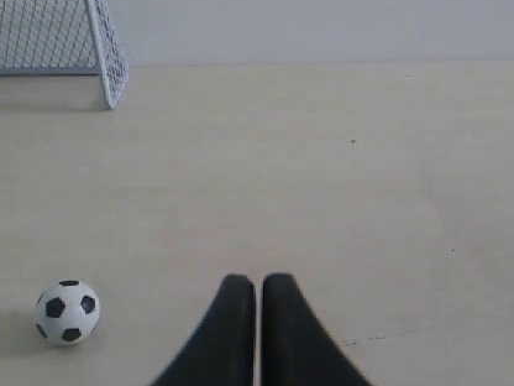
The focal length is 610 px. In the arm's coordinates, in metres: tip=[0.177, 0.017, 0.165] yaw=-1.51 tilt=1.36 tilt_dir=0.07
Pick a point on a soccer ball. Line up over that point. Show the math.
Soccer ball: pixel (67, 308)
Going straight down, the gripper lands: below the image
Offset right in the image ≈ -0.114 m
Offset up in the image ≈ 0.155 m
Image right, in the arm's axes = (cos(yaw), sin(yaw)) = (cos(-1.51), sin(-1.51)) = (0.061, -0.998)
Image up, in the arm's axes = (-sin(yaw), cos(yaw)) = (0.998, 0.061)
Move = offset right · image right + offset up · image up = -0.114 · (0.061, -0.998) + 0.155 · (0.998, 0.061) = (0.148, 0.123) m
Goal = tip + move = (0.177, 0.017) + (0.148, 0.123) = (0.325, 0.140) m
Length of the move = √(0.148² + 0.123²) = 0.192 m
Lined up already (within 0.02 m)? 0.192 ≥ 0.02, so no
